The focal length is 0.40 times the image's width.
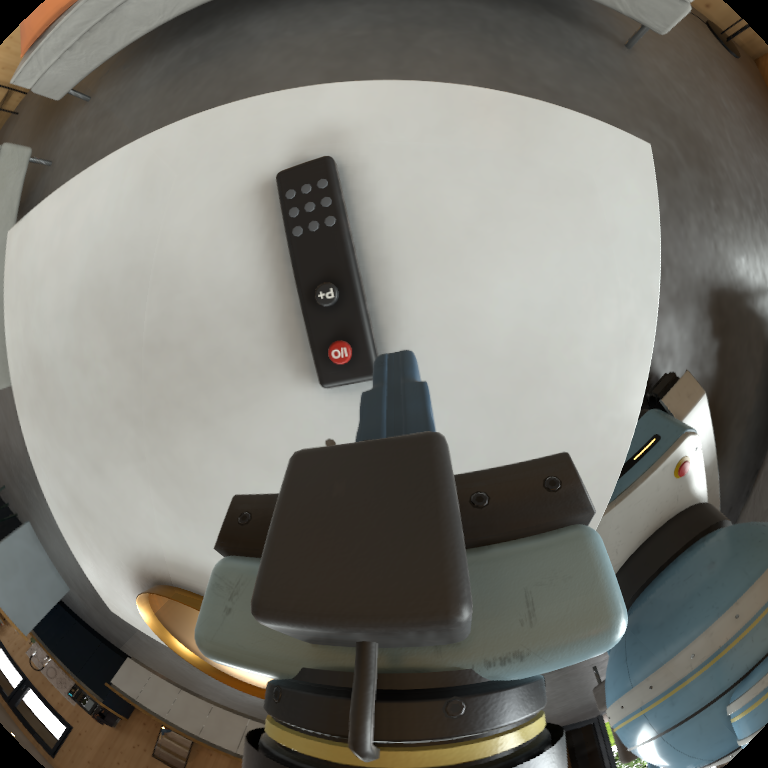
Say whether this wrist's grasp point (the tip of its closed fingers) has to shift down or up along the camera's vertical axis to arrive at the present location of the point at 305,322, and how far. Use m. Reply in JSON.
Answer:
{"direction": "up", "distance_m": 0.038}

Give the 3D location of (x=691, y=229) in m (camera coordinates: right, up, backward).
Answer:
(0.780, 0.392, -0.428)

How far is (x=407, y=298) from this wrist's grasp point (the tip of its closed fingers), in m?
0.079

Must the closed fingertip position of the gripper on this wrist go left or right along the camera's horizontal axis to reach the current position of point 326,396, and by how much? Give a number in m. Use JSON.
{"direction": "left", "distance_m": 0.052}

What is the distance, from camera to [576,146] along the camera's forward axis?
6.48 inches

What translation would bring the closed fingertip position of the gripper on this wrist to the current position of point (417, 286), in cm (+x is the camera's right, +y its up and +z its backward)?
(1.6, 6.4, -5.2)

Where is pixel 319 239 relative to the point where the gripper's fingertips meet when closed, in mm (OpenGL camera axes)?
(-51, 93, -32)

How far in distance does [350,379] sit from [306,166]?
0.520 feet

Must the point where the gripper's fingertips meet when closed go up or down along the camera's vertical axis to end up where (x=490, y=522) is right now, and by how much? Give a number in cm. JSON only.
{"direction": "down", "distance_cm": 3.4}

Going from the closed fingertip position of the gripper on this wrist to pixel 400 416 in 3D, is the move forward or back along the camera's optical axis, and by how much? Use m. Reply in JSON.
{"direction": "back", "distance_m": 0.048}

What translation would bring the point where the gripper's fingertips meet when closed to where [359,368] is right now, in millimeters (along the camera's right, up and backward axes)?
(-24, 6, -52)

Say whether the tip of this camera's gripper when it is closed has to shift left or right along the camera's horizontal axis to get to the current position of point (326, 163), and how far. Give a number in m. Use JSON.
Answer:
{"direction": "left", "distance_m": 0.048}

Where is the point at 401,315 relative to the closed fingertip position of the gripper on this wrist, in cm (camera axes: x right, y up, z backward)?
(0.5, 4.4, -5.8)

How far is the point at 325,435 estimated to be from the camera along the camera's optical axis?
0.246m

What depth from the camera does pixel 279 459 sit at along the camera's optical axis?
0.840 ft

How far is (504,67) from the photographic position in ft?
1.285

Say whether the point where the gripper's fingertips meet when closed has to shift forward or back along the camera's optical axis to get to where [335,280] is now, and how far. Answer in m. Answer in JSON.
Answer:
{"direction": "forward", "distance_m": 0.038}

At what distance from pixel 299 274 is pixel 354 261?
0.039 m

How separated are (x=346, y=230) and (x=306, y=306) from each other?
59 millimetres

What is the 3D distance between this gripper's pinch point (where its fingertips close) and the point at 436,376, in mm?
74
